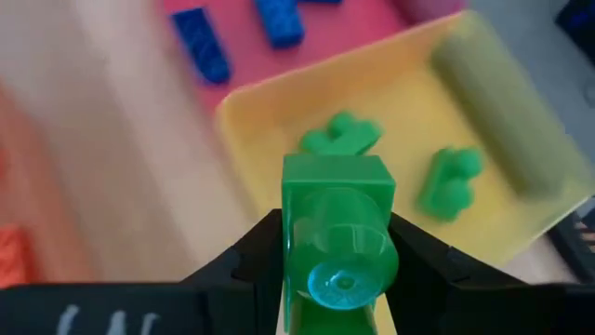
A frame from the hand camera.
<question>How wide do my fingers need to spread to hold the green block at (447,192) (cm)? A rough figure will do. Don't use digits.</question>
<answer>Four centimetres</answer>
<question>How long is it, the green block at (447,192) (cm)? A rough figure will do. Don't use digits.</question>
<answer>Six centimetres</answer>
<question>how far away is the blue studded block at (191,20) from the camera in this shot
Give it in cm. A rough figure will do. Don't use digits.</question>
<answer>Twenty-four centimetres</answer>
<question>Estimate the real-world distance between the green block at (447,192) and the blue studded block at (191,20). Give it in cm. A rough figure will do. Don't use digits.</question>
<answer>Twenty-five centimetres</answer>
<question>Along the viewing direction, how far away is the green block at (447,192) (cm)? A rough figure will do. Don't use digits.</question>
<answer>Twenty-four centimetres</answer>
